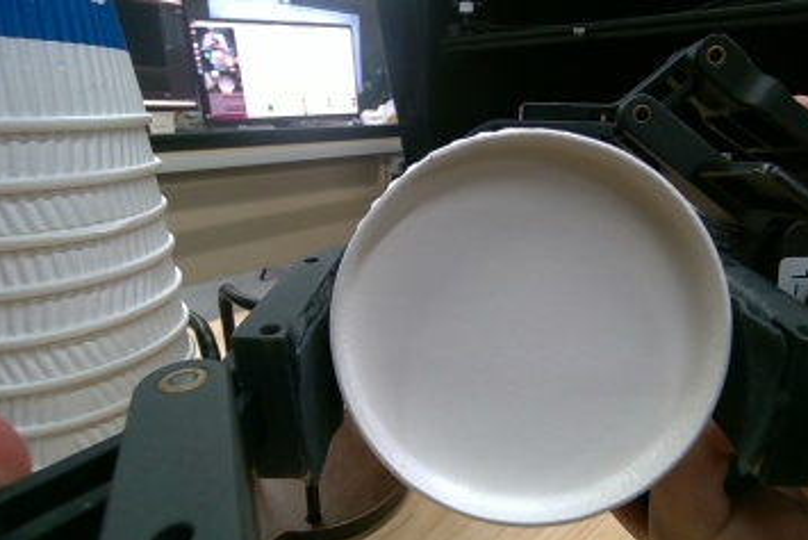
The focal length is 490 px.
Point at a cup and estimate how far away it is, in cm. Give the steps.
Position in the image: (531, 317)
Edge pixels: (331, 326), (731, 326)
Apparent span = 731 − 331 = 400 px
Physical span ≈ 6.6 cm
Depth = focal length × physical span ÷ apparent span = 490 × 6.6 ÷ 400 = 8.1 cm
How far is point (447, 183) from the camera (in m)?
0.086
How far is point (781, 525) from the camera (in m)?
0.114
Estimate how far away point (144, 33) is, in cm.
158.9
